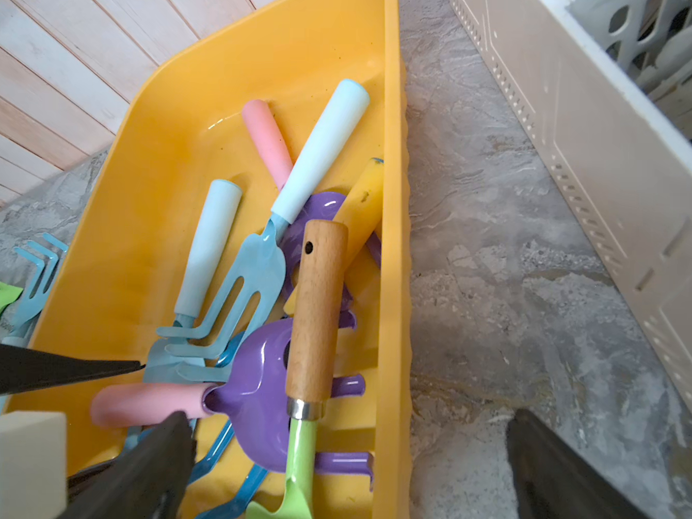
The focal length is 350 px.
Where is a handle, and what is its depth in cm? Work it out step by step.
Location: (347, 106)
Opposite edges: (280, 217), (359, 84)
Span in the image = √((359 - 280)² + (217 - 84)²) = 155 px
Physical span ≈ 10.7 cm
Depth = focal length × physical span / span in the image = 350 × 10.7 / 155 = 24.2 cm
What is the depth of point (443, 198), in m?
0.216
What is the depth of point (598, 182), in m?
0.139
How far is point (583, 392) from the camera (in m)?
0.150
